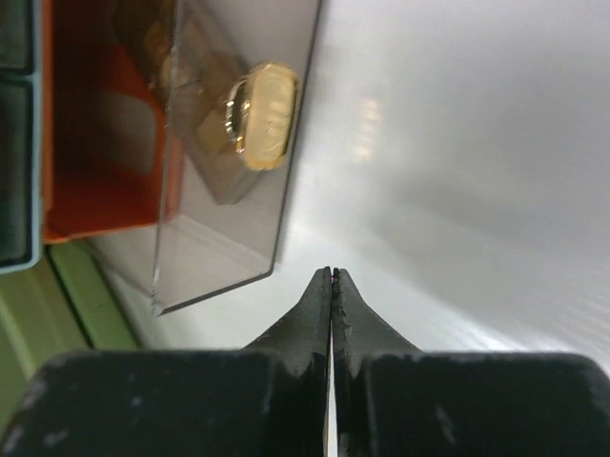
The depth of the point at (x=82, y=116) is twelve inches.
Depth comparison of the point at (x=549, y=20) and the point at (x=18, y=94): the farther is the point at (x=18, y=94).
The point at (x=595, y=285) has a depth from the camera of five inches.
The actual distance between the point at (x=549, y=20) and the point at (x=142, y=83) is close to eight inches.
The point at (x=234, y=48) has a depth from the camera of six inches.
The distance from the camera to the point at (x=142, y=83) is ten inches.
